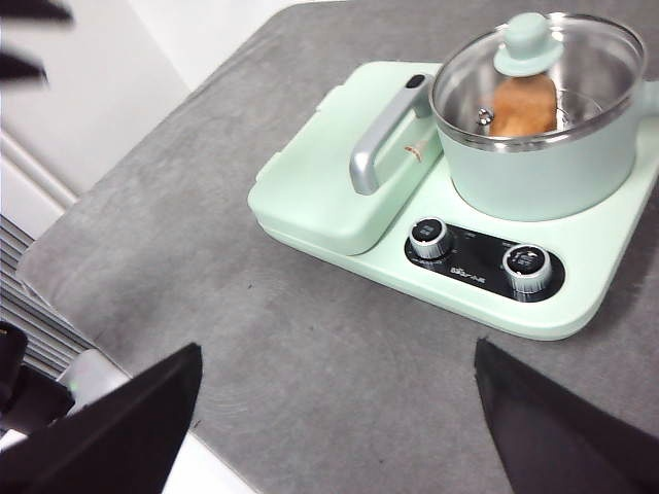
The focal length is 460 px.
The camera sees the lid at pixel (561,46) at a depth of 34.3 cm.
Of the pot at pixel (535,170) and the point at (401,152), the more distant from the viewpoint is the point at (401,152).
Straight-line distance, the lid at pixel (561,46) to the point at (317,452): 37.3 cm.
Straight-line distance, the pot at pixel (535,170) to the orange-brown potato at pixel (524,106): 5.4 cm.
